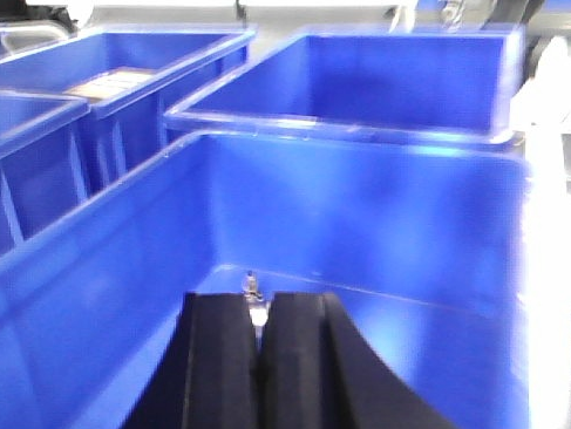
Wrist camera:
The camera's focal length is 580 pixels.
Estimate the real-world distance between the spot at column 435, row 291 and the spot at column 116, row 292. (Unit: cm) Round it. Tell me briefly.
About 29 cm apart.
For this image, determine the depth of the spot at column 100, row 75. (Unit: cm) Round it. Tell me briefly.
103 cm, roughly.
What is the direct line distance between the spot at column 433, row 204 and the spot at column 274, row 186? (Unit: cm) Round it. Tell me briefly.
About 15 cm apart.
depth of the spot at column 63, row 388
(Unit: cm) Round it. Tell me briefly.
Approximately 43 cm.
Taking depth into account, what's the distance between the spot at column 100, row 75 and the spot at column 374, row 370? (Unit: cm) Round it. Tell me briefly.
approx 104 cm
